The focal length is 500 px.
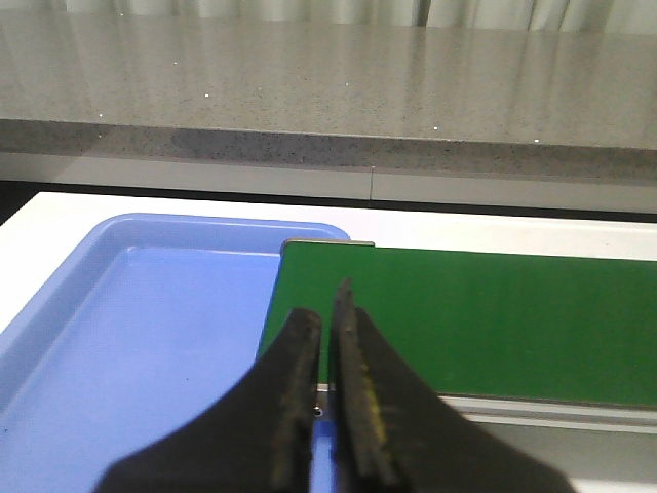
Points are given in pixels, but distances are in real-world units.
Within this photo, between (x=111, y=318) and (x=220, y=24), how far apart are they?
0.782 metres

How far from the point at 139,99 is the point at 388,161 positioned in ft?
1.106

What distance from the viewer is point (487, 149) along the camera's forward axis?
1.858 feet

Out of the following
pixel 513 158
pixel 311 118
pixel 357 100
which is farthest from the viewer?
pixel 357 100

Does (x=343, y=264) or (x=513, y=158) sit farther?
(x=513, y=158)

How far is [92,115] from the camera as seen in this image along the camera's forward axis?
607 millimetres

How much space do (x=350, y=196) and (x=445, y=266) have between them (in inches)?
9.12

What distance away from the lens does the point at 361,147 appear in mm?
579

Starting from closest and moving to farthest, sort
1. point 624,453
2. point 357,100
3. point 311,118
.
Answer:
point 624,453
point 311,118
point 357,100

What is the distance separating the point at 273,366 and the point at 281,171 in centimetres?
53.0

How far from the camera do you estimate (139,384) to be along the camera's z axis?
1.256 feet

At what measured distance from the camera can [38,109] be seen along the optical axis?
2.035ft

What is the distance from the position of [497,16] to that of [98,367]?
37.93 inches

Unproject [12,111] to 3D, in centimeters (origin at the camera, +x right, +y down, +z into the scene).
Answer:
(-38.2, -13.5, 61.2)

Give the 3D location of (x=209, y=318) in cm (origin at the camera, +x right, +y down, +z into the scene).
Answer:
(-10.6, 8.4, 44.6)

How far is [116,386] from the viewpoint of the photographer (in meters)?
0.382

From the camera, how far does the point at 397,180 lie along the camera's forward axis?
601 millimetres

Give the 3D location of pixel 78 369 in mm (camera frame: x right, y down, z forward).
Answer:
(-195, 113, 395)

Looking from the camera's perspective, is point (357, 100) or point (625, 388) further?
point (357, 100)

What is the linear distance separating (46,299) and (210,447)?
1.381ft

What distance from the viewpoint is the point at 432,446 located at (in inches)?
2.51

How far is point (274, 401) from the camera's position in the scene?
0.074 metres

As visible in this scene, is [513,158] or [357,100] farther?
[357,100]
